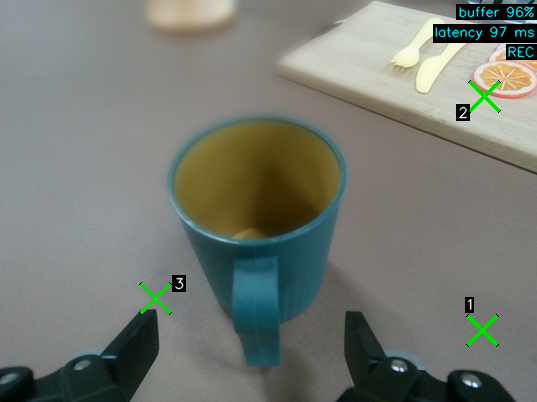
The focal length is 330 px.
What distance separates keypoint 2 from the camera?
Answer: 325 millimeters.
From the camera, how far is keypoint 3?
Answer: 218 millimeters.
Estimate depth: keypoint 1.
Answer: 194 millimeters.
